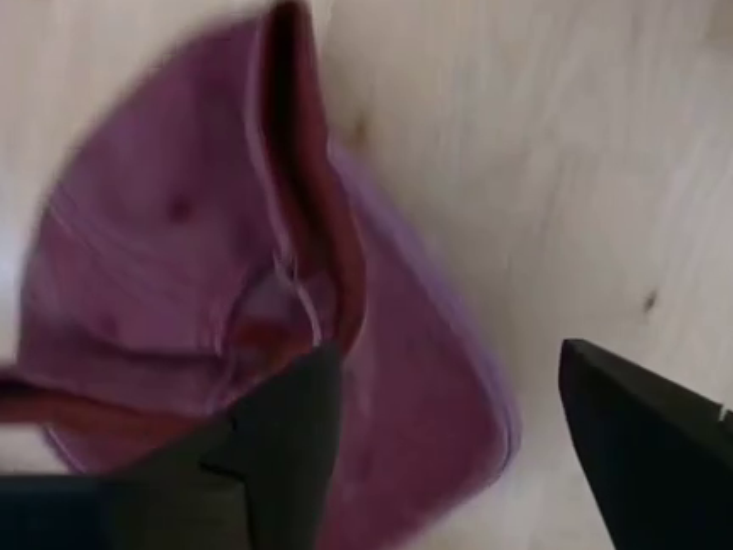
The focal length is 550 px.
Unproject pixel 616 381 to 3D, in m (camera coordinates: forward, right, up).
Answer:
(0.082, 0.038, -0.016)

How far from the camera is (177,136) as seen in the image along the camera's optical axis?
0.215 metres

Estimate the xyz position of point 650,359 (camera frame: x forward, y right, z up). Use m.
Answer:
(0.200, 0.107, -0.032)

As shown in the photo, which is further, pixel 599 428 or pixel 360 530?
pixel 360 530

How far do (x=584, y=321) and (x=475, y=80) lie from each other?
10.3 centimetres

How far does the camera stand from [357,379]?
0.202 meters

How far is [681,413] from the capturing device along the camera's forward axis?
0.231ft

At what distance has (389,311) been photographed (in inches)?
7.69

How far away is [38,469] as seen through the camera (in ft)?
0.936

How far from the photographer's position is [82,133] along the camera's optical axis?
0.264 m

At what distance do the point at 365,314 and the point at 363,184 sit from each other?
4.6 centimetres

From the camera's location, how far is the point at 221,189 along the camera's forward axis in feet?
0.696

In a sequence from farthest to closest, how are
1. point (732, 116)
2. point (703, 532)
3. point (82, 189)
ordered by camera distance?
1. point (82, 189)
2. point (732, 116)
3. point (703, 532)

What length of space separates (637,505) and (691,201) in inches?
6.03

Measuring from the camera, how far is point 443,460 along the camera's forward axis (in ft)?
0.652

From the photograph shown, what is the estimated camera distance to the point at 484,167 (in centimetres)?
21.3

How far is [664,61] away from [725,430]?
17.2 centimetres

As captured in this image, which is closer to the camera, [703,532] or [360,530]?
[703,532]

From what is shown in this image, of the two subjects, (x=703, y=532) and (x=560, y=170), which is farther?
(x=560, y=170)

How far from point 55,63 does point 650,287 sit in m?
0.285

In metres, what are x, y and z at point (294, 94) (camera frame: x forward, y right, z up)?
(0.195, -0.025, 0.064)

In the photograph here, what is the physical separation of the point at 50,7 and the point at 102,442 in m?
0.206

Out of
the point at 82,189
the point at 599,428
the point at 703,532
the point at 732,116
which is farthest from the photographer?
the point at 82,189
